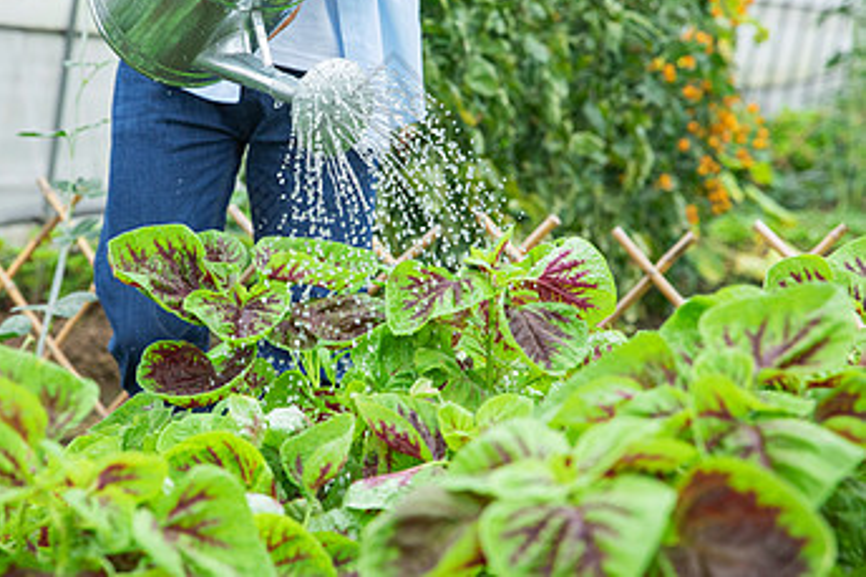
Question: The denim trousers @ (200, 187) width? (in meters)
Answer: About 0.337 m.

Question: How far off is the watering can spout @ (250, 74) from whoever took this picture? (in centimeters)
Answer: Close to 201.0 cm.

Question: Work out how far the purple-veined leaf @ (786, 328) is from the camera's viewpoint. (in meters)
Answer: I'd estimate 1.440 m.

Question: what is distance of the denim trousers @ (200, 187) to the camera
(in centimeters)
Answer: The depth is 259.7 cm.

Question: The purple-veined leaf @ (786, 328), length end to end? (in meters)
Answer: It's about 0.127 m long.

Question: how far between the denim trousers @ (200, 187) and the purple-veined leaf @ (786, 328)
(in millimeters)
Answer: My estimate is 1284 mm.

